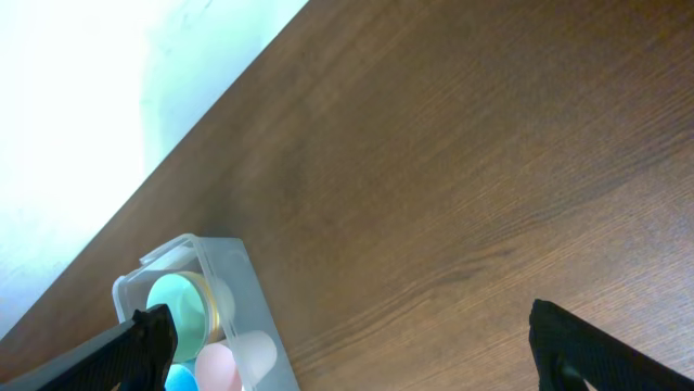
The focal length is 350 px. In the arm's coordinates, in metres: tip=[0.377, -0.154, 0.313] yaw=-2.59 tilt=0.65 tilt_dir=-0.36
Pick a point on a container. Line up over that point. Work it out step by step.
Container: pixel (213, 256)
Where the gripper would land: (470, 246)
Offset right in the picture ≈ -0.305 m
Offset up in the picture ≈ -0.021 m
Picture right, in the arm's axes = (cos(yaw), sin(yaw)) = (cos(-2.59), sin(-2.59)) = (-0.852, -0.524)
Picture up, in the arm's axes = (-sin(yaw), cos(yaw)) = (0.524, -0.852)
Move = offset right × picture right + offset up × picture up = -0.305 × (-0.852, -0.524) + (-0.021) × (0.524, -0.852) = (0.249, 0.178) m
Goal = tip + move = (0.377, -0.154) + (0.249, 0.178) = (0.626, 0.024) m
Length of the move = √(0.249² + 0.178²) = 0.306 m
Lined up to begin with (within 0.02 m)? 0.306 ≥ 0.02, so no
